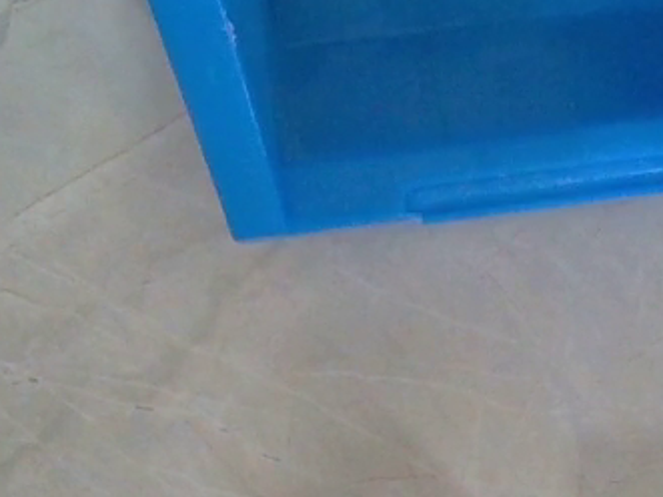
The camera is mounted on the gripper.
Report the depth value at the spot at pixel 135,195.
Approx. 22.7 cm

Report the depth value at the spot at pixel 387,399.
Approx. 22.5 cm

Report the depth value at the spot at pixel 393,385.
Approx. 22.5 cm

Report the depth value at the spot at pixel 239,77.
Approx. 13.3 cm

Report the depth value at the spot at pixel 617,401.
Approx. 22.4 cm

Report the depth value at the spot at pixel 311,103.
Approx. 22.4 cm

